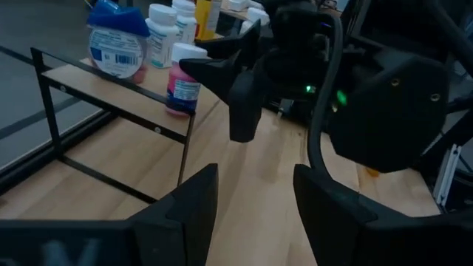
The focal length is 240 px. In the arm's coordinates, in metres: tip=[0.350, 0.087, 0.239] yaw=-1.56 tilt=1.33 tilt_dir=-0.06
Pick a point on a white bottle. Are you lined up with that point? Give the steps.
White bottle: pixel (161, 19)
Where the gripper would land, going straight down: below the image
Gap right in the image ≈ -0.122 m
Gap up in the image ≈ 0.293 m
Image right, in the arm's axes = (cos(yaw), sin(yaw)) = (cos(-1.56), sin(-1.56)) = (0.011, -1.000)
Image up, in the arm's axes = (-sin(yaw), cos(yaw)) = (1.000, 0.011)
Move = gap right · image right + gap up · image up = -0.122 · (0.011, -1.000) + 0.293 · (1.000, 0.011) = (0.292, 0.125) m
Goal = tip + move = (0.350, 0.087) + (0.292, 0.125) = (0.642, 0.212) m
Length of the move = √(0.292² + 0.125²) = 0.318 m
Lined up (within 0.02 m)? 0.318 ≥ 0.02, so no
